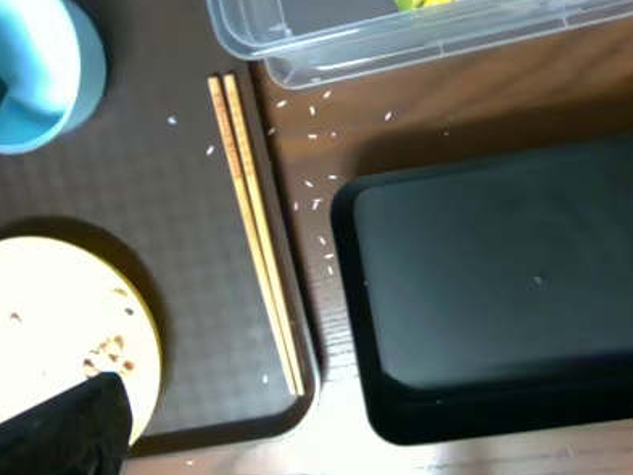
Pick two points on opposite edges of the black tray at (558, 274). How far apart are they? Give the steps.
True size ~ 19.1 cm
Edge pixels: (541, 150), (586, 423)
Apparent size = sqrt((586 - 541)**2 + (423 - 150)**2) = 277 px
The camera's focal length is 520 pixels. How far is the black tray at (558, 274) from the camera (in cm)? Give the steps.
Distance from the camera = focal length * true size / apparent size = 520 * 19.1 / 277 = 35.9 cm
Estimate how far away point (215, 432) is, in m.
0.41
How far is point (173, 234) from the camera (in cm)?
38.9
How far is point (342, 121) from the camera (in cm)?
37.0
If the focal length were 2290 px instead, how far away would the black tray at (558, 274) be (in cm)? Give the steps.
Distance from the camera = focal length * true size / apparent size = 2290 * 19.1 / 277 = 157.9 cm
